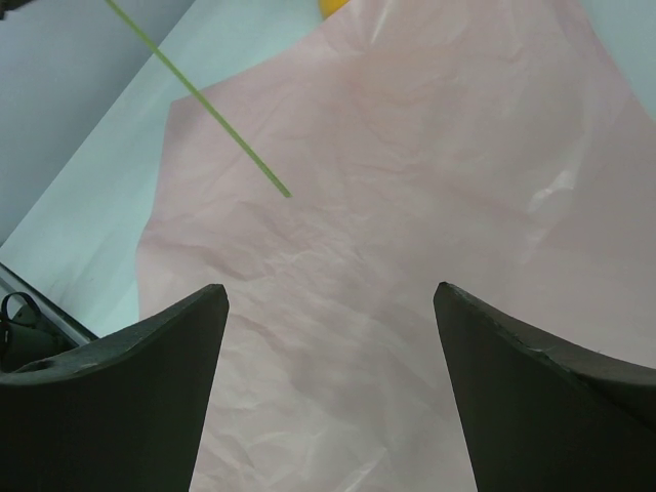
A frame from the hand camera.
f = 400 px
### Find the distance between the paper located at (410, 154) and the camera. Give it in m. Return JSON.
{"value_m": 0.418}

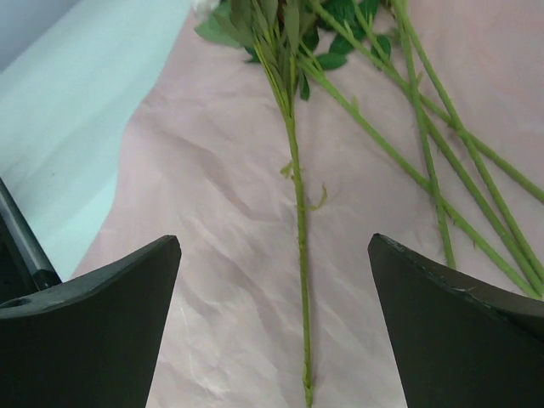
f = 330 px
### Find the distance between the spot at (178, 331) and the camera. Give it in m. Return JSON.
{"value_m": 0.243}

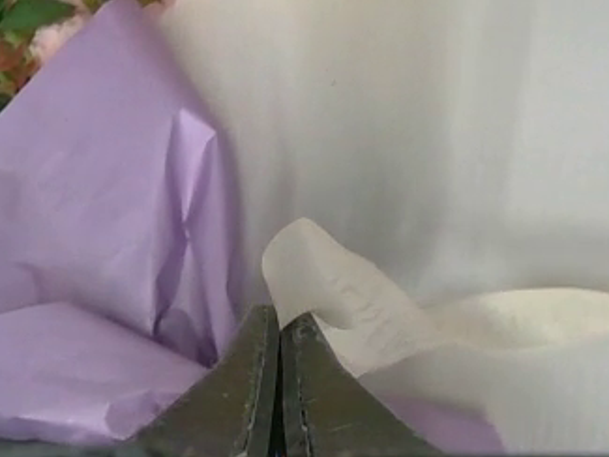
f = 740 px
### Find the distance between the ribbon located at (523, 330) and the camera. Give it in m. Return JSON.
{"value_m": 0.313}

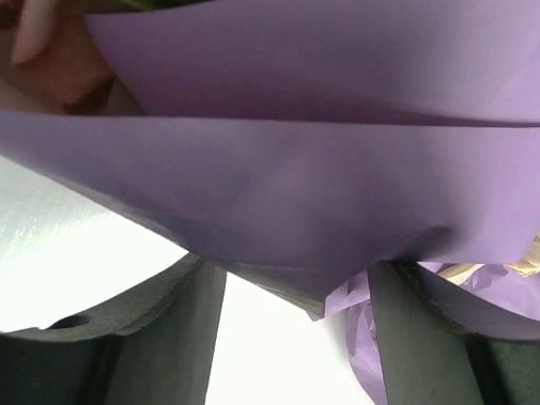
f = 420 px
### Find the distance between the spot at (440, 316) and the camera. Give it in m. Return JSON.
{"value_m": 0.075}

